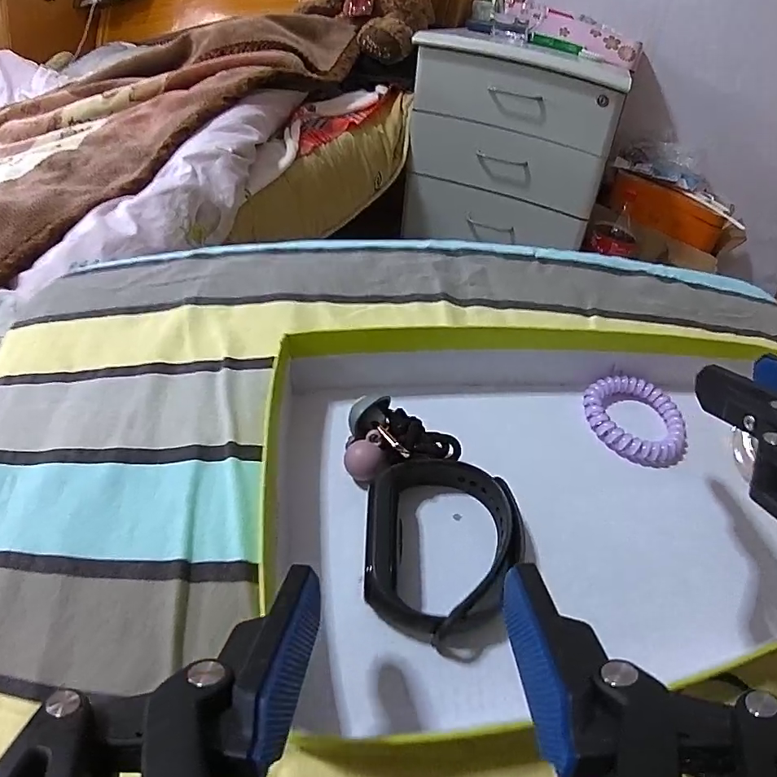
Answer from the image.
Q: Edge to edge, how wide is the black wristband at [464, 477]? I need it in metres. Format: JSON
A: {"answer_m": 0.051}
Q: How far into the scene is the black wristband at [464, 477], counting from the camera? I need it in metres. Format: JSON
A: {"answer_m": 0.184}
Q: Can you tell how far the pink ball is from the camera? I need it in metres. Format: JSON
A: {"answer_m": 0.182}
